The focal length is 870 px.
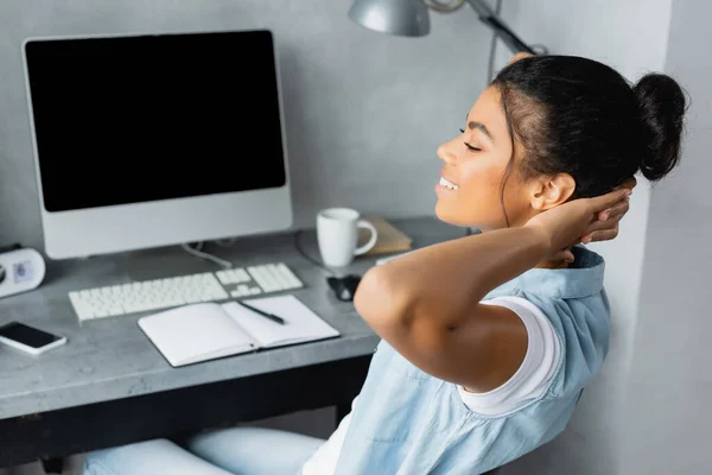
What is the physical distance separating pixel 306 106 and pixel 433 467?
1.09m

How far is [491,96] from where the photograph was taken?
3.62 ft

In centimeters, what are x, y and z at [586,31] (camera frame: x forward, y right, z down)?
(170, 45, -40)

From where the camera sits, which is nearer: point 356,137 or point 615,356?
point 615,356

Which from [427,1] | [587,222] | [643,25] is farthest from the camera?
[427,1]

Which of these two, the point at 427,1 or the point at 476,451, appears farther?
the point at 427,1

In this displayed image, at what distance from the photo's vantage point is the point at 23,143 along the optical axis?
5.75 feet

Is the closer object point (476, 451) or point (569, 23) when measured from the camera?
point (476, 451)

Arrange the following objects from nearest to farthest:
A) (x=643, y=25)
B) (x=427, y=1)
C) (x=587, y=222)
(x=587, y=222), (x=643, y=25), (x=427, y=1)

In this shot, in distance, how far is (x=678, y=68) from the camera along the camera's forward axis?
1.52 m

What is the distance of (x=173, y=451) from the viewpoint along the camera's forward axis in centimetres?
144

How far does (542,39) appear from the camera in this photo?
187cm

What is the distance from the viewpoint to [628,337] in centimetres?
168

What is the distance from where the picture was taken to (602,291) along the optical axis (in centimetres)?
116

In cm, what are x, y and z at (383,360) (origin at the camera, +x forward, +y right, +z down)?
(112, 4, 16)

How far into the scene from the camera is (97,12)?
1.74 meters

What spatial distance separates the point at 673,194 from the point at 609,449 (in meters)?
0.54

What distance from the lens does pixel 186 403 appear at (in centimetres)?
146

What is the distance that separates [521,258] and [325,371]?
74 centimetres

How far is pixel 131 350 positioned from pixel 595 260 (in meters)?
0.76

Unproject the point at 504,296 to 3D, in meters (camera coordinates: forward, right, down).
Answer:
(1.05, 0.18, 0.07)

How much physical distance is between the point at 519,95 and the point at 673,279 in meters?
0.76

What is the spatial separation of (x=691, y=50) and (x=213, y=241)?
3.46 ft
